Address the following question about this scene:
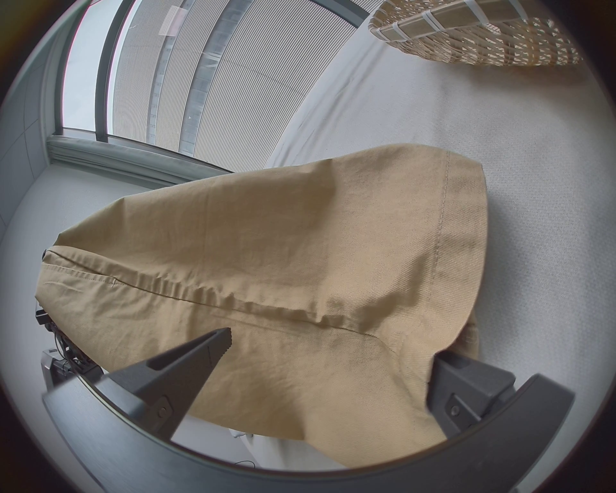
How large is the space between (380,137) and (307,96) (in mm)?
889

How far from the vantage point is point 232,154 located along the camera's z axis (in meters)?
1.111

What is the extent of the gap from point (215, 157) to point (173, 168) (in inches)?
13.38

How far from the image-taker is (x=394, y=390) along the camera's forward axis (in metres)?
0.077

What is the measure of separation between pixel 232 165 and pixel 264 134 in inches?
14.83

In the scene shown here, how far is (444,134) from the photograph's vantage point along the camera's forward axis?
0.090m

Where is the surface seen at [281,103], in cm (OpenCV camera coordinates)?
(-17.0, -92.2, 85.5)

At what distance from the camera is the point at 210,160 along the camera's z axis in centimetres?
113.1

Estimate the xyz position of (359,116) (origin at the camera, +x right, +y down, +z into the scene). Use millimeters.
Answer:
(78, -195, 204)

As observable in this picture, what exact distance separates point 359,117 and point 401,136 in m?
0.112

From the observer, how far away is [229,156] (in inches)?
44.14

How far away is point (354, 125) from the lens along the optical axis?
211 mm

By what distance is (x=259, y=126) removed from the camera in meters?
0.968

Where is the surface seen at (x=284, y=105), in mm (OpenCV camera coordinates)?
(-152, -910, 869)

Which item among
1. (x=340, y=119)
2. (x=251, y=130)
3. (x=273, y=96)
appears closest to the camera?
(x=340, y=119)

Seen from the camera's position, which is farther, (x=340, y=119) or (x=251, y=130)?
(x=251, y=130)

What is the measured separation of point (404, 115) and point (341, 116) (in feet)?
0.553

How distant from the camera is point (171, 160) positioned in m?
0.937

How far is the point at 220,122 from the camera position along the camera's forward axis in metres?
0.908

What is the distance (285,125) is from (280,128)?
0.126 feet

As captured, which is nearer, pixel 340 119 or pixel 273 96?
pixel 340 119

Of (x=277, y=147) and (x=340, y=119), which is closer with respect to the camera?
(x=340, y=119)

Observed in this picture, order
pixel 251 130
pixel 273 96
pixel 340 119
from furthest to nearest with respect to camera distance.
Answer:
pixel 251 130 > pixel 273 96 > pixel 340 119
